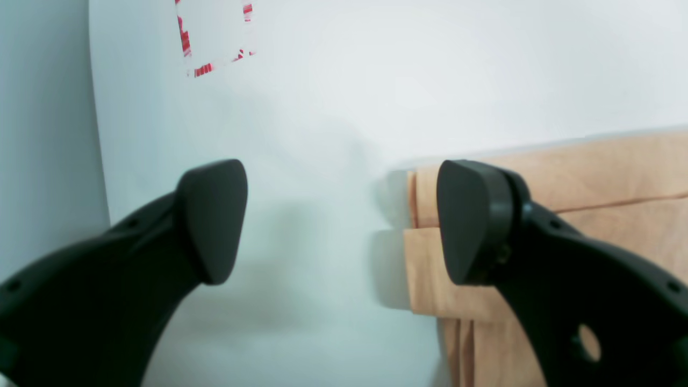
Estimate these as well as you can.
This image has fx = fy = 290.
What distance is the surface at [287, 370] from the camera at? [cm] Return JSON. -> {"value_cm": 24.3}
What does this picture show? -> It shows a gripper's two dark fingers above a pale surface, with a tan, folded-looking item on the right.
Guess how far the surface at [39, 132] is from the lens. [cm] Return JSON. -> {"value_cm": 33.1}
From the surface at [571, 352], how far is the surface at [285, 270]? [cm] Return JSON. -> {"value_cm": 20.9}
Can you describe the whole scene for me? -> Two dark gripper fingers reach in from the bottom of the view over a smooth, pale surface. On the right lies a tan or peach item that looks like folded cloth, partly behind one of the fingers. Near the top left there are some broken red and white marks on the surface, like bits of leftover tape.
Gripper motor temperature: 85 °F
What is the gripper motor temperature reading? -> 85 °F
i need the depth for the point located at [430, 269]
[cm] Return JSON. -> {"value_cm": 17.6}
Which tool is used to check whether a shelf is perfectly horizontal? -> A spirit level
